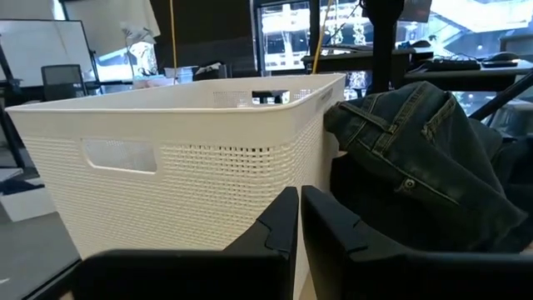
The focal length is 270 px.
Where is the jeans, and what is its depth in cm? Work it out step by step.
Pixel: (404, 130)
Edge pixels: (375, 94), (507, 234)
Apparent span = √((507 − 375)² + (234 − 94)²) = 192 px
Physical span ≈ 20.7 cm
Depth = focal length × physical span / apparent span = 270 × 20.7 / 192 = 29.1 cm
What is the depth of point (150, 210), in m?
0.24
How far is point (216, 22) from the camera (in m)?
3.49
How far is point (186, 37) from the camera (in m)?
3.63
